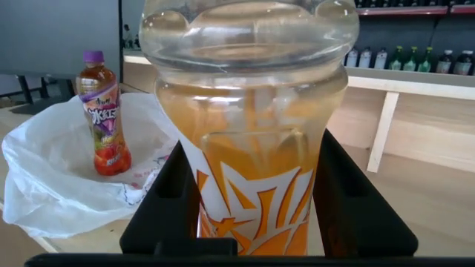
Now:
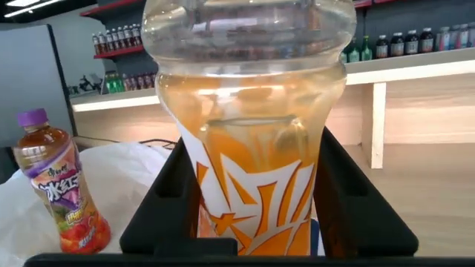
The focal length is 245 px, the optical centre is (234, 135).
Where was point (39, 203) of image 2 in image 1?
[85, 124]
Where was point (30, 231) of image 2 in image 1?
[75, 144]
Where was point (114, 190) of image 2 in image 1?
[141, 131]
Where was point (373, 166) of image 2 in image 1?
[369, 169]
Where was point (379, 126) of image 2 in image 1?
[383, 133]
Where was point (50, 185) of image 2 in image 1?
[95, 111]
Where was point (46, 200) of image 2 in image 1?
[90, 122]
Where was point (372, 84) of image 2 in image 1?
[386, 92]
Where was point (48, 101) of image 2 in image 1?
[106, 46]
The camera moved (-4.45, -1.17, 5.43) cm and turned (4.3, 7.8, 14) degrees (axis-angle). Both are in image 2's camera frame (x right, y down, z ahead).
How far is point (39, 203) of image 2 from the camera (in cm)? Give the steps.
Match in image 1: (85, 124)
Lens distortion: small
Corrected for the turn = (85, 124) rotated by (-4.3, -7.8, -14) degrees = (39, 187)
Disparity in y = 187 - 203 = -16 px
Pixels from centre = 187 - 135 = 52 px
Depth = (focal length * move down - pixels from centre * move ahead) / disparity = (245 * (-1.17) - 52 * 5.43) / (-16) = (-286.65 - 282.36) / (-16) = -569.01 / (-16) = 35.6 cm
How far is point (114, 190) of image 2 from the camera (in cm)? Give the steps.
Match in image 1: (141, 131)
Lens distortion: small
Corrected for the turn = (141, 131) rotated by (-4.3, -7.8, -14) degrees = (104, 178)
Disparity in y = 178 - 190 = -12 px
Pixels from centre = 178 - 135 = 43 px
Depth = (focal length * move down - pixels from centre * move ahead) / disparity = (245 * (-1.17) - 43 * 5.43) / (-12) = (-286.65 - 233.49) / (-12) = -520.14 / (-12) = 43.3 cm
